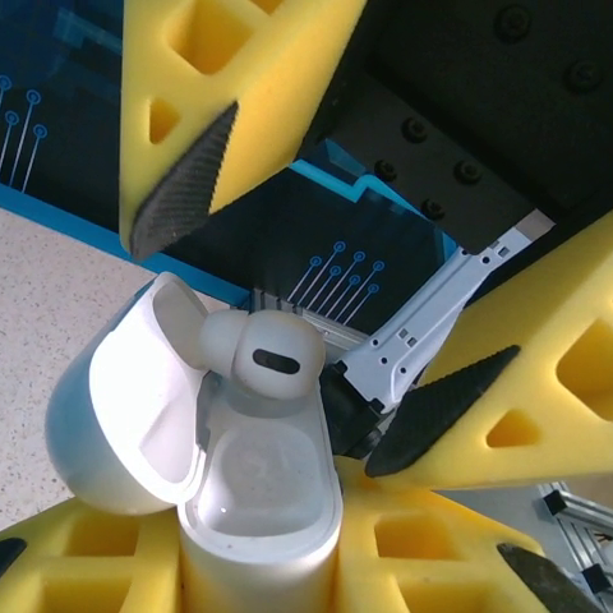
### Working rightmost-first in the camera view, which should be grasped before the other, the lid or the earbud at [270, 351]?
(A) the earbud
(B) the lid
A

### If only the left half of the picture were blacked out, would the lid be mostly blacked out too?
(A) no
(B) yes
B

